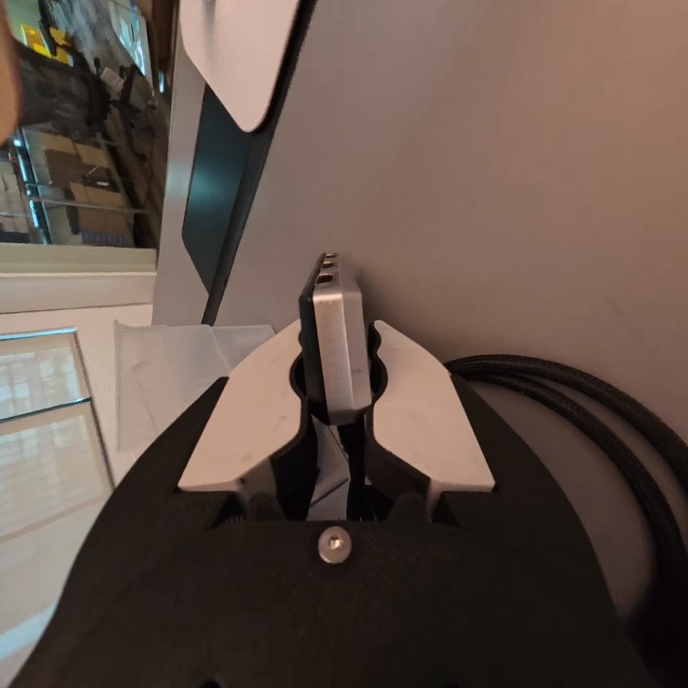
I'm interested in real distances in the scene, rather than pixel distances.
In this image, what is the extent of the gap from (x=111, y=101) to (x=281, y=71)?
346.4cm

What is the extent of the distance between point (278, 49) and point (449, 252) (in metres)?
0.168

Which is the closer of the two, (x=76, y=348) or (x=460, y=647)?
(x=460, y=647)

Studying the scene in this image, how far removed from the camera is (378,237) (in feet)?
0.502

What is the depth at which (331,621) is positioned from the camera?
0.042 meters

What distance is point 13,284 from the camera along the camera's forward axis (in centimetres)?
222.1

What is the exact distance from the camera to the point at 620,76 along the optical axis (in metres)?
0.084

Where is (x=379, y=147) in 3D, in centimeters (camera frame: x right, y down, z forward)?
(1.7, -9.7, 14.3)

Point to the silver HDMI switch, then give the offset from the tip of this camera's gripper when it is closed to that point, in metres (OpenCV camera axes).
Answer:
[337,346], offset (-0.001, 0.010, -0.065)

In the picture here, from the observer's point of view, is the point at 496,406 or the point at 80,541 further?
the point at 80,541

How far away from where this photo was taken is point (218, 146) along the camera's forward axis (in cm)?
25.1

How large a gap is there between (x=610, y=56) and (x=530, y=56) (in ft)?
0.076

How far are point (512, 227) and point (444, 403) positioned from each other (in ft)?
0.249

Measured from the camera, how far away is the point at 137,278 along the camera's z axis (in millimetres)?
2748

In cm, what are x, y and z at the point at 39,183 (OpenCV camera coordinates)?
(-277.7, -146.5, 263.0)

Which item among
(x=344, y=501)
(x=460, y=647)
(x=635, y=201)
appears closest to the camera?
(x=460, y=647)

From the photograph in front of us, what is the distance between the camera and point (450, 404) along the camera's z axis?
8.3 cm

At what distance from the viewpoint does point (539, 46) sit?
0.312 feet
